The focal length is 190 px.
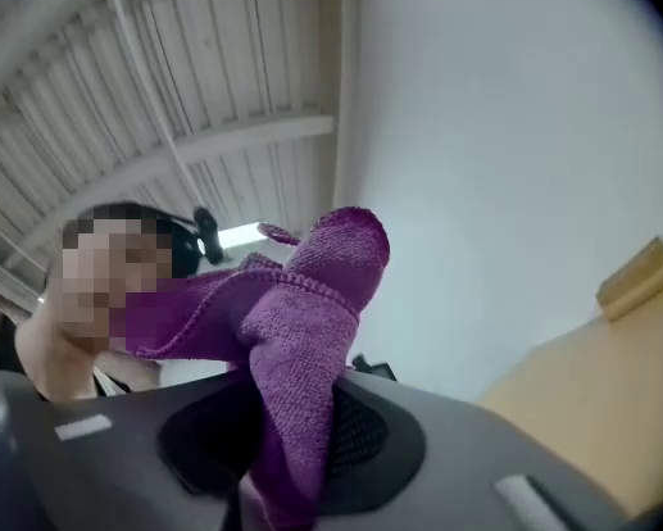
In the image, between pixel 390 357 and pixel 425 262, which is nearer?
pixel 425 262

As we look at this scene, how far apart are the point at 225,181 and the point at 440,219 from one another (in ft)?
6.798

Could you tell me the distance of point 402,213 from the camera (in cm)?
131.2

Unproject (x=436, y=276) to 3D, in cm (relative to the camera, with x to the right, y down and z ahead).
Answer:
(63.6, 6.1, 113.1)

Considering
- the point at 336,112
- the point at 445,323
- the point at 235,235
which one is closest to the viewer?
the point at 445,323

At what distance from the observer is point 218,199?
6.581 feet

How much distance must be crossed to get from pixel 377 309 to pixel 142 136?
115.42 inches

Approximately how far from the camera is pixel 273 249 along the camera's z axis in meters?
2.913

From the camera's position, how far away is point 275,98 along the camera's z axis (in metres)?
1.385

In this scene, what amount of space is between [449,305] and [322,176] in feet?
6.434

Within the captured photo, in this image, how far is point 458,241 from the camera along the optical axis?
0.920 metres

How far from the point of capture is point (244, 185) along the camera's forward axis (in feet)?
6.566

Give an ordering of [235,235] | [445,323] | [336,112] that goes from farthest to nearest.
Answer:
[235,235], [336,112], [445,323]

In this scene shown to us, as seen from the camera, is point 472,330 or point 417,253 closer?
point 472,330

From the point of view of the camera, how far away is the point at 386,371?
1202 mm

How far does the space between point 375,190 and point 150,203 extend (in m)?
2.436

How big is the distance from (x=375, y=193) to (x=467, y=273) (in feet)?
3.153

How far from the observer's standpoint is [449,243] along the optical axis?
98.1cm

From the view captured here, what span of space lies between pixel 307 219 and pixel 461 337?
7.892ft

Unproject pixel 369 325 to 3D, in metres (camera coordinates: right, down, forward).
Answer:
(0.497, 0.746, 2.403)

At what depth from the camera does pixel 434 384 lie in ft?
4.177

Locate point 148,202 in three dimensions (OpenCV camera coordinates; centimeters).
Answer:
(-208.1, -77.7, 160.5)

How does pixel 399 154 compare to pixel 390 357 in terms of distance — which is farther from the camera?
pixel 390 357
